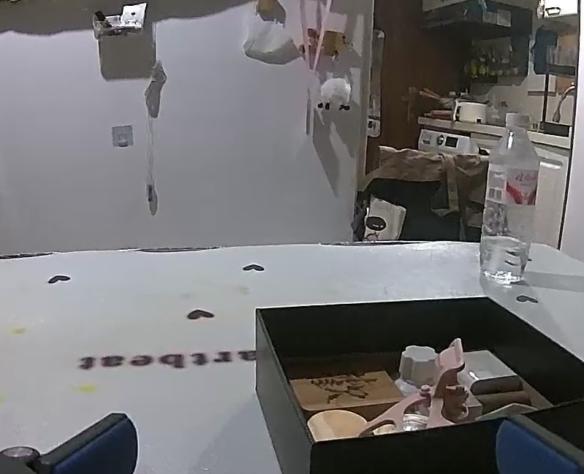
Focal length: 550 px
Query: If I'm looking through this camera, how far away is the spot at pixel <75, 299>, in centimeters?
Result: ~57.4 centimeters
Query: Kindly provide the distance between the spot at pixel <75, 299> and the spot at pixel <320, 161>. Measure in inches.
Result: ~40.1 inches
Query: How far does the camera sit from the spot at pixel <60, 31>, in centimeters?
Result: ~127.3 centimeters
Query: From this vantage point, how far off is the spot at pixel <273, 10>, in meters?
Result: ~1.367 meters
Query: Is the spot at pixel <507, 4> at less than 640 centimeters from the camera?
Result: Yes
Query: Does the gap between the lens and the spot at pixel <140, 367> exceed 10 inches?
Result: Yes
